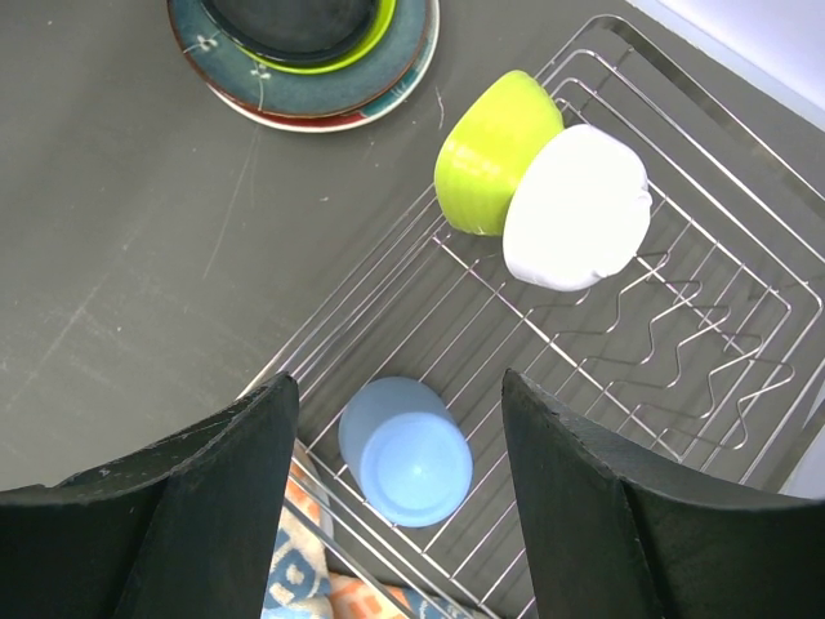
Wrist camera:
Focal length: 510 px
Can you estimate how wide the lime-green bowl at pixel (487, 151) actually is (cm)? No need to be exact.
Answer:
The lime-green bowl at pixel (487, 151): about 5 cm.
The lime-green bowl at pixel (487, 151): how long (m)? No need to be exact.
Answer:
Around 0.11 m long.
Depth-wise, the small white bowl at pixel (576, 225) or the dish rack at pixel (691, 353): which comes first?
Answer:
The small white bowl is closest.
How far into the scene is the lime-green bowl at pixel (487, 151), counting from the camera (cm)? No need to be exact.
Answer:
Looks like 30 cm.
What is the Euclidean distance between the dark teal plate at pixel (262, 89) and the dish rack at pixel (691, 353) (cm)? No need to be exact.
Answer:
I get 43 cm.
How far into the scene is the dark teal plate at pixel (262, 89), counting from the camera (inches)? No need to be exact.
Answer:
16 in.
